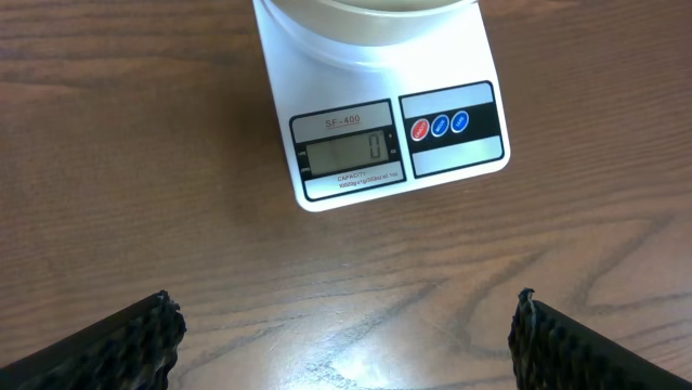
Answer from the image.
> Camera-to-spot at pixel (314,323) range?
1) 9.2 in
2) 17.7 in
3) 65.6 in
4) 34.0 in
1
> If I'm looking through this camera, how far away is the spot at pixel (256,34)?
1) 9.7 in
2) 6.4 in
1
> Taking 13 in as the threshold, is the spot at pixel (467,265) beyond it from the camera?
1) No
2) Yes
1
